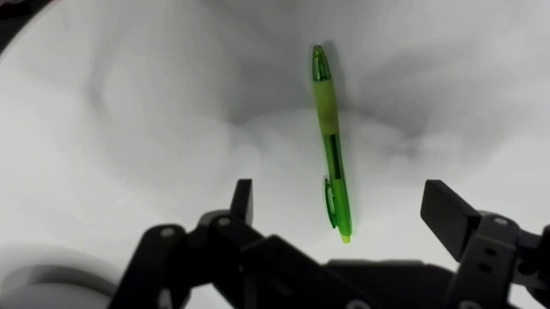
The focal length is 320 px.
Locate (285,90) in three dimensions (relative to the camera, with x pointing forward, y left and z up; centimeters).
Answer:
(18.0, -0.5, 3.8)

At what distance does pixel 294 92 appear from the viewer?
0.592 ft

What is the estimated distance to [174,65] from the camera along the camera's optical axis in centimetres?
17.7

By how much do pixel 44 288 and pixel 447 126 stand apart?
321 mm

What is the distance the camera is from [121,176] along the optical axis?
0.722 feet

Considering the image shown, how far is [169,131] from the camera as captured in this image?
19.9cm

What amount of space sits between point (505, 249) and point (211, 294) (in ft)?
0.800

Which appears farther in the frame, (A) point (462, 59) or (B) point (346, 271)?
(A) point (462, 59)

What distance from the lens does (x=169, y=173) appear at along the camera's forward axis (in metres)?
0.216

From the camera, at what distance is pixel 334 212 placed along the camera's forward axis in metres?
0.220

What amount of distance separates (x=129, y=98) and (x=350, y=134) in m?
0.134

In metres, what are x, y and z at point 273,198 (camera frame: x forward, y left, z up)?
(0.221, 0.002, -0.030)

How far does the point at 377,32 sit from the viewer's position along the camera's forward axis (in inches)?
6.31

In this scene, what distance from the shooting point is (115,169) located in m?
0.218

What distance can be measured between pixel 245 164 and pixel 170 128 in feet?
0.171

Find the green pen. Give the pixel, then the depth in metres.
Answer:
(329, 109), 0.178 metres

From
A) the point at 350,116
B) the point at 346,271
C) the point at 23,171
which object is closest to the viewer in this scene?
the point at 346,271

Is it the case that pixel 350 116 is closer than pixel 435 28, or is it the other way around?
pixel 435 28
